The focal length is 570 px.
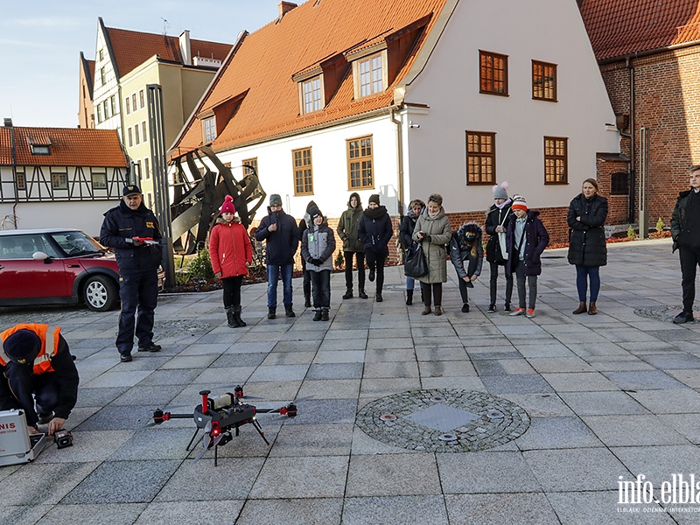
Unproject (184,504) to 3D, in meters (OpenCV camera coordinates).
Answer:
(-0.96, 1.40, 3.29)

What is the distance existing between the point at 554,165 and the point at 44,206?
34305 millimetres

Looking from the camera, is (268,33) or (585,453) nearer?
(585,453)

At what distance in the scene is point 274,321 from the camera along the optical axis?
28.4ft

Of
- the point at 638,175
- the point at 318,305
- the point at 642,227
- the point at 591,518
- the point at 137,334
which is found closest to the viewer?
the point at 591,518

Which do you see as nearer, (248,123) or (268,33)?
(248,123)

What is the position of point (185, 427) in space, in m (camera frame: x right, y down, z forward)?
(-1.29, 1.29, 4.45)

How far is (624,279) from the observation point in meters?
11.3

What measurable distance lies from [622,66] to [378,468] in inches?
998

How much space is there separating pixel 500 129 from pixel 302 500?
17.7 metres

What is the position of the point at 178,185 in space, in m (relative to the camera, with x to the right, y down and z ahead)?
(-5.87, -2.61, 19.46)

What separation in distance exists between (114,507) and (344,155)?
17.2m

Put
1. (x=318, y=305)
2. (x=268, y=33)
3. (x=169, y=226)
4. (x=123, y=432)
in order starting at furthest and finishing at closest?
(x=268, y=33) → (x=169, y=226) → (x=318, y=305) → (x=123, y=432)

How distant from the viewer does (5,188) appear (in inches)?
1524

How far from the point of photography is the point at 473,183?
18.5 m

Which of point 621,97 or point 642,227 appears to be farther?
point 621,97

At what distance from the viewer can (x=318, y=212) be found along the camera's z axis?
29.8 feet

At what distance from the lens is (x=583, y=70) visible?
21.3 m

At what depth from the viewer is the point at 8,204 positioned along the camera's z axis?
38446 millimetres

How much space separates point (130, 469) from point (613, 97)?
84.6ft

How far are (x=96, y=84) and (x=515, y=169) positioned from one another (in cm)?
4464

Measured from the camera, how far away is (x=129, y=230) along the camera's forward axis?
674 cm

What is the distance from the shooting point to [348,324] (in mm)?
8229
